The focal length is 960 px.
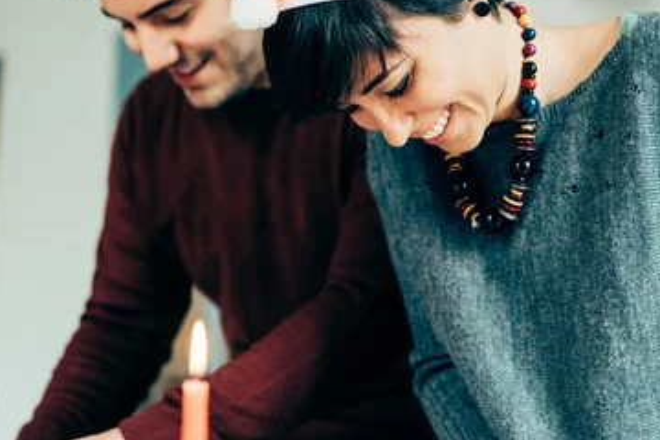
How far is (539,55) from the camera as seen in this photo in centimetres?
87

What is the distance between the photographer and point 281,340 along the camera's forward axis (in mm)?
980

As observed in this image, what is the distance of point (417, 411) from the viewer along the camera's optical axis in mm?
1087

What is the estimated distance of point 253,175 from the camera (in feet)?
3.71

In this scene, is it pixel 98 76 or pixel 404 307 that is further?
pixel 98 76

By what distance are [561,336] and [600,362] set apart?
0.16ft

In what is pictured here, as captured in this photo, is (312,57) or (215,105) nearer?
(312,57)

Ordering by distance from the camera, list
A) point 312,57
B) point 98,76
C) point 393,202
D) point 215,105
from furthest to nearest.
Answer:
point 98,76, point 215,105, point 393,202, point 312,57

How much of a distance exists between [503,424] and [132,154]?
0.63 metres

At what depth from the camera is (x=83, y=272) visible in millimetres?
2632

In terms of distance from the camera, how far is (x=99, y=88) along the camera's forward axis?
2.66 meters

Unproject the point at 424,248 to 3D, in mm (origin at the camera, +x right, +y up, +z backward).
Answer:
(91, -27, -930)

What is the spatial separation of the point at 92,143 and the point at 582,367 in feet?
6.76

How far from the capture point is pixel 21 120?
2.82 metres

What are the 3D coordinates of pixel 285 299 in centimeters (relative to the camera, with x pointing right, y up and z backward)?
(-5, -9, -113)

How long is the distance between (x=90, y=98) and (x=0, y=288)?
23.8 inches

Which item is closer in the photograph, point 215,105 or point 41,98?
point 215,105

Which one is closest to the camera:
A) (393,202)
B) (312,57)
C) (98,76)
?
(312,57)

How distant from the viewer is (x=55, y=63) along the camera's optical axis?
9.03 ft

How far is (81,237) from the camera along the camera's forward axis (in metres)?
2.66

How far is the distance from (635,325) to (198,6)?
61 centimetres

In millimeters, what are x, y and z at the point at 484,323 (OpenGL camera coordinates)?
(141, -94, -871)

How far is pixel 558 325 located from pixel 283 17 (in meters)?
0.35
